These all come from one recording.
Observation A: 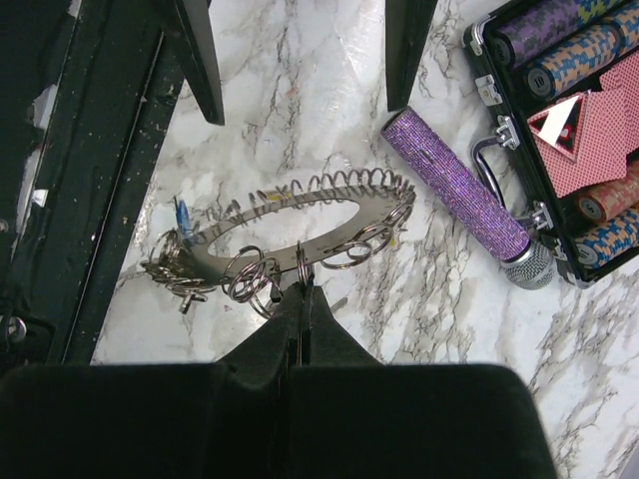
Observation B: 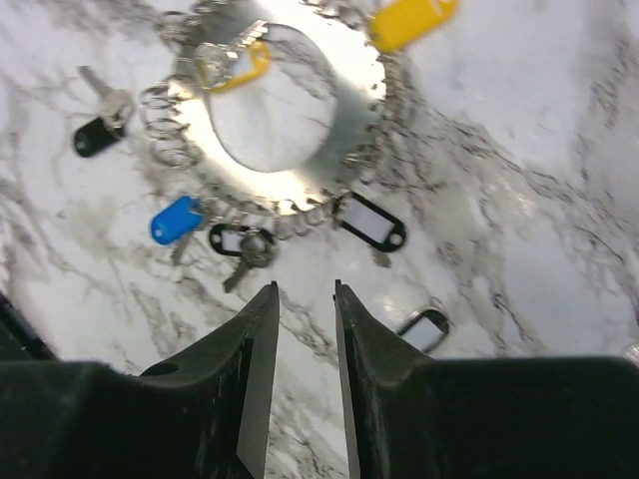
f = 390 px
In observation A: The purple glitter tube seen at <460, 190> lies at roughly 370 mm from the camera.
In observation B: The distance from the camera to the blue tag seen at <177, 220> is 270 mm.
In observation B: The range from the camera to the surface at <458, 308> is 230 mm.
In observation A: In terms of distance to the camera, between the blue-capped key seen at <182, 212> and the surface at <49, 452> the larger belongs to the blue-capped key seen at <182, 212>.
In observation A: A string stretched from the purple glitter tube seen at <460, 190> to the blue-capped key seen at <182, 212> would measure 264 mm.
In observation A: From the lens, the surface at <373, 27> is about 359 mm away.
